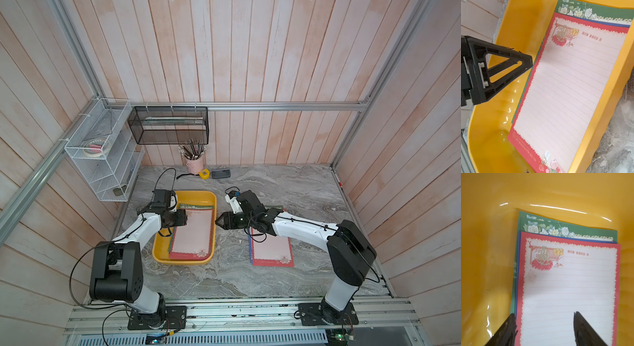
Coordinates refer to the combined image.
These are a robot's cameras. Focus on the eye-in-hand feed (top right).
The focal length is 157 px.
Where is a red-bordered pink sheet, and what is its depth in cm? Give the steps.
Location: (568, 92)
Edges: (534, 170), (597, 4)
Span in the image = √((597 - 534)² + (170 - 4)²) = 178 px
Real span ≈ 27.1 cm
Depth = focal length × real span / span in the image = 157 × 27.1 / 178 = 23.9 cm
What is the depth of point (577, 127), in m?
0.228
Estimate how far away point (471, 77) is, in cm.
16.7
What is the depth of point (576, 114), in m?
0.233
